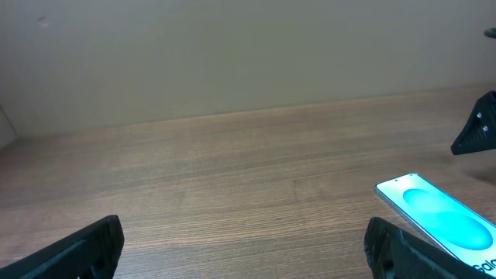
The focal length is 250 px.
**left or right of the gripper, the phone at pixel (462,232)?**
Right

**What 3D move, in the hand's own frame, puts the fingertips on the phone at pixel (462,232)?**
Right 23.2 cm, down 13.6 cm and forward 12.8 cm

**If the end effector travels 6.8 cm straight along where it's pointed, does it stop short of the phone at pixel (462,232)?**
Yes

